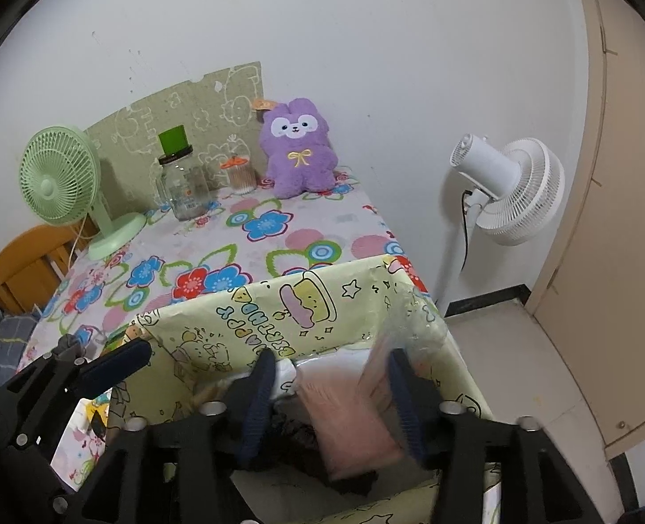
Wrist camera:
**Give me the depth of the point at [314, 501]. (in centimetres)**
12.9 cm

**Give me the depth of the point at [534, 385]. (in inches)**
30.3 in

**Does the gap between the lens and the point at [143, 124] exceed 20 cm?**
yes

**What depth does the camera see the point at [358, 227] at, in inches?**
15.6 in

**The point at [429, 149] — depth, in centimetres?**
62.8 cm

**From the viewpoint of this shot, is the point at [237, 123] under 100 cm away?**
yes

